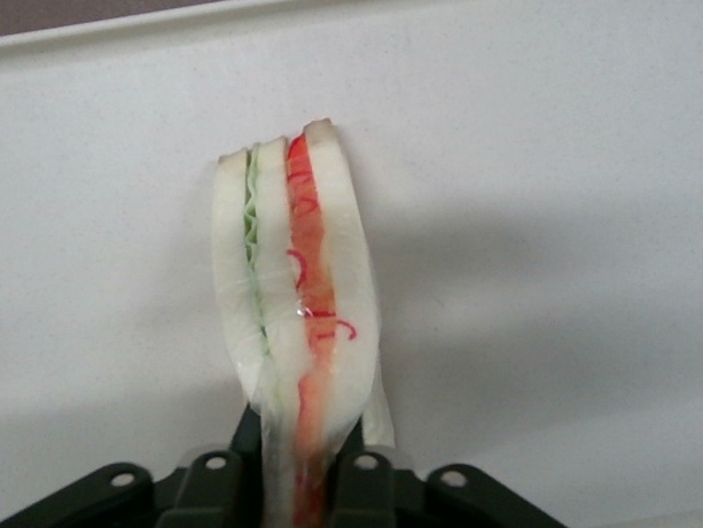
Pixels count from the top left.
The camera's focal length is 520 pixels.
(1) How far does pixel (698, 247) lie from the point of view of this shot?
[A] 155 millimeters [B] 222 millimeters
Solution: B
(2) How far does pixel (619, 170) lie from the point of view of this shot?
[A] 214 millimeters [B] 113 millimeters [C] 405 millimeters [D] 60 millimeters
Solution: A
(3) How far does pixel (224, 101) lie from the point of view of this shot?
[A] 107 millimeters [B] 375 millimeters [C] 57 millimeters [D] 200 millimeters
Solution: D
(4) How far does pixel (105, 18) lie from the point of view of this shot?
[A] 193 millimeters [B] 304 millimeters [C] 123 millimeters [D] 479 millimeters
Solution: A
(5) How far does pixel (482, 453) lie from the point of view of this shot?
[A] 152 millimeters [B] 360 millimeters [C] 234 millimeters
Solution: C
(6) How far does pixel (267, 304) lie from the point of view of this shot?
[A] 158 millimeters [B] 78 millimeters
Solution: A
